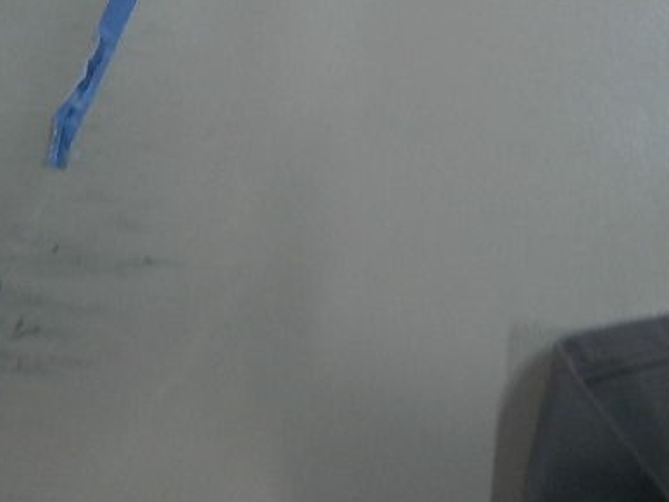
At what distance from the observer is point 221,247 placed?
285 mm

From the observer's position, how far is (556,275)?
0.950ft

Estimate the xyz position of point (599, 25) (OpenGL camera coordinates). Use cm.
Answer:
(11.1, 9.5, -32.8)

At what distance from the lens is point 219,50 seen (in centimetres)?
31.2

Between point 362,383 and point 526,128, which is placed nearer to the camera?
point 362,383

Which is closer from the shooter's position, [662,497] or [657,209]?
[662,497]

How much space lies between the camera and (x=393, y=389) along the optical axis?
0.272 metres

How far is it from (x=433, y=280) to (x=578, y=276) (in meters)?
0.053

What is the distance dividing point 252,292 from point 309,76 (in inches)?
3.53

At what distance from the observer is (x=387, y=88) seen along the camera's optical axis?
31.1cm

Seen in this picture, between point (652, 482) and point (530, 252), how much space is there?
8.7cm

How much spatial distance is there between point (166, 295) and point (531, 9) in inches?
7.45

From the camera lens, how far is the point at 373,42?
318 millimetres

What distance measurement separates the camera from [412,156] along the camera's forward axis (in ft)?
0.991

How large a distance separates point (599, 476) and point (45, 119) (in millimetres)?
231

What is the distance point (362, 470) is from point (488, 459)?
4.2 cm

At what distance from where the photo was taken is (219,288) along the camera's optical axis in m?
0.280

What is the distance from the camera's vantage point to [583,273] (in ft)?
0.953

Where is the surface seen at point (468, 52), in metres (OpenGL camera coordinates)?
(0.054, 0.080, -0.319)

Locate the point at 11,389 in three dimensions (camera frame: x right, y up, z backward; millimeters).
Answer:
(-103, -44, -264)

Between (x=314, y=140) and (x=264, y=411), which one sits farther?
(x=314, y=140)
